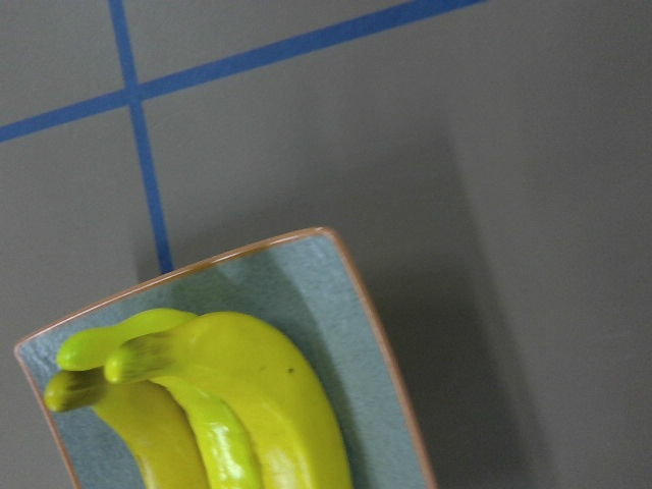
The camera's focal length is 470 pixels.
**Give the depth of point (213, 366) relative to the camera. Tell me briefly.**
It's roughly 19.5 cm from the lens.

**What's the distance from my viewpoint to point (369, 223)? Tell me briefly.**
That's 26.5 cm.

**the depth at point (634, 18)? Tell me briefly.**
Close to 21.2 cm.

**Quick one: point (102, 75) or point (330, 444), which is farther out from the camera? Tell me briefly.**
Looks like point (102, 75).

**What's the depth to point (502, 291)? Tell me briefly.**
Point (502, 291) sits about 25.1 cm away.

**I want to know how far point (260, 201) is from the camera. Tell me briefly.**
Estimated at 28.3 cm.

